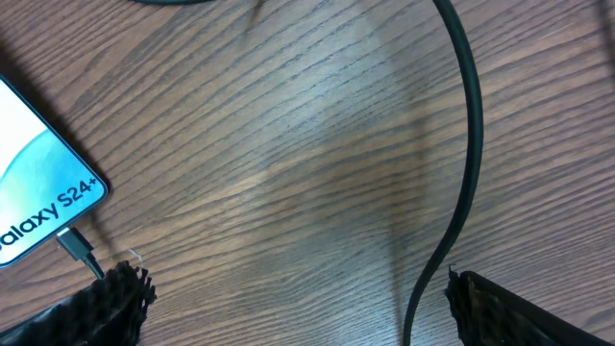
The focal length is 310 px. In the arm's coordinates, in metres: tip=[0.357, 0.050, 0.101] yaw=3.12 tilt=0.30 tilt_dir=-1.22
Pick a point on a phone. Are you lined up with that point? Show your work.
Phone: at (52, 187)
Where the gripper would land: (324, 200)
Offset right in the picture ≈ -0.192 m
Offset up in the picture ≈ 0.005 m
Picture right, in the arm's axes = (cos(yaw), sin(yaw)) = (cos(3.12), sin(3.12)) = (-1.000, 0.022)
Picture up, in the arm's axes = (-sin(yaw), cos(yaw)) = (-0.022, -1.000)
Move = offset right * picture right + offset up * picture up = -0.192 * (-1.000, 0.022) + 0.005 * (-0.022, -1.000) = (0.192, -0.009) m
New position = tip + move = (0.357, 0.050) + (0.192, -0.009) = (0.549, 0.041) m
Distance to move = sqrt(0.192^2 + (-0.009)^2) = 0.192 m
Lined up (within 0.02 m)? 0.192 >= 0.02, so no
